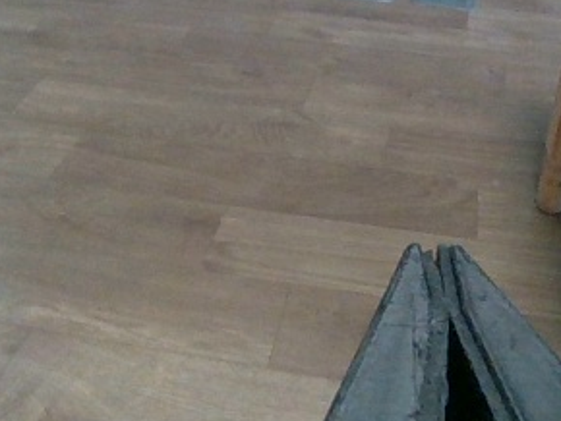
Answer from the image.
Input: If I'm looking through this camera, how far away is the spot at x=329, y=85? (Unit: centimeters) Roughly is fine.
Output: around 125 centimeters
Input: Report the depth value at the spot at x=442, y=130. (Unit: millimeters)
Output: around 1133 millimeters
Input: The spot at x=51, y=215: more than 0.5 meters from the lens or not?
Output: yes
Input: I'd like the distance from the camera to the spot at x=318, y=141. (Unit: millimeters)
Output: around 1111 millimeters
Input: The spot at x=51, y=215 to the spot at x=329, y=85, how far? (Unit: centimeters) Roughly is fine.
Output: around 49 centimeters
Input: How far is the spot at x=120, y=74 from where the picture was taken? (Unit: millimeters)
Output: around 1277 millimeters
